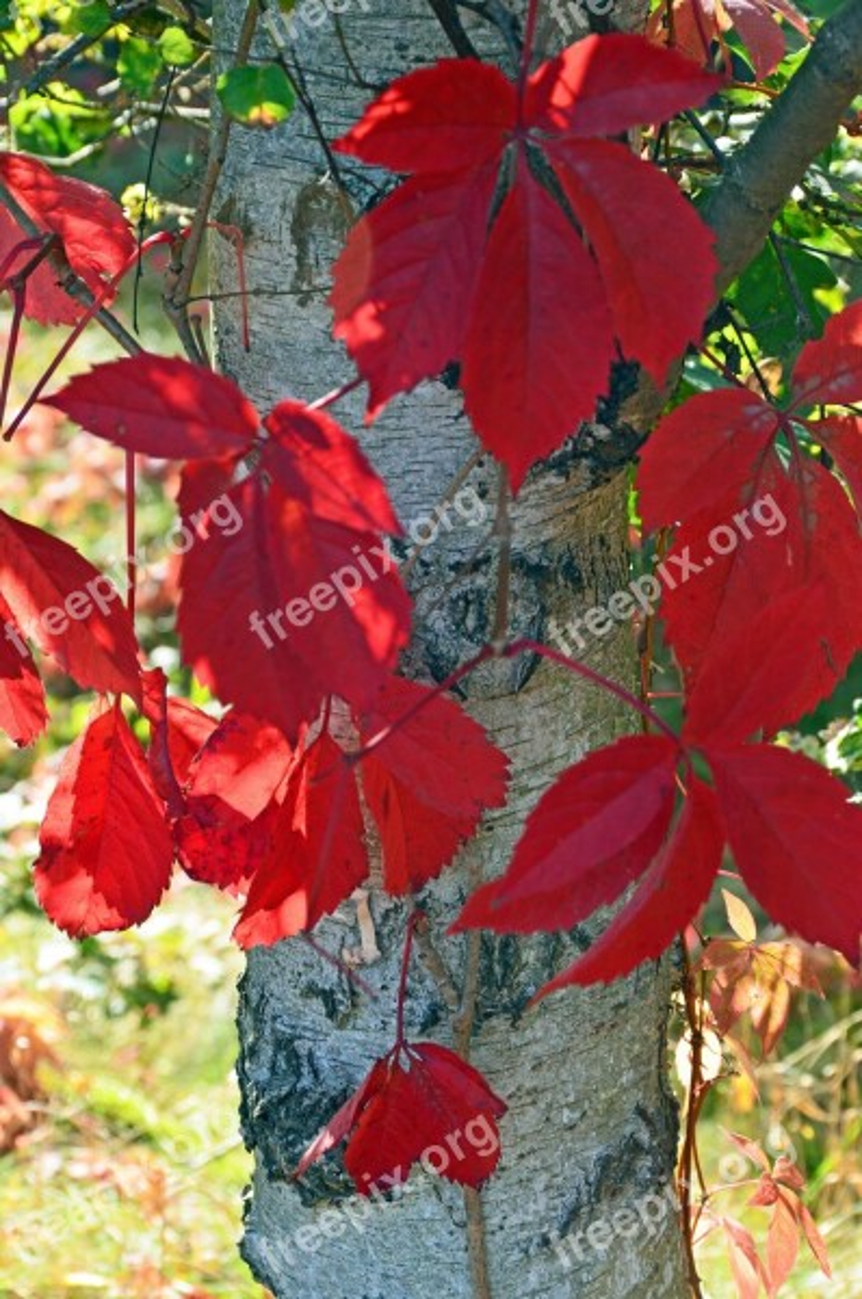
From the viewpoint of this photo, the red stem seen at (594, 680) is 739 millimetres away.
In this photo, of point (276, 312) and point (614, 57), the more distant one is point (276, 312).
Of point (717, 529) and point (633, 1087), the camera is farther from point (633, 1087).
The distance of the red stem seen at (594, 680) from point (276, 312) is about 223 millimetres.
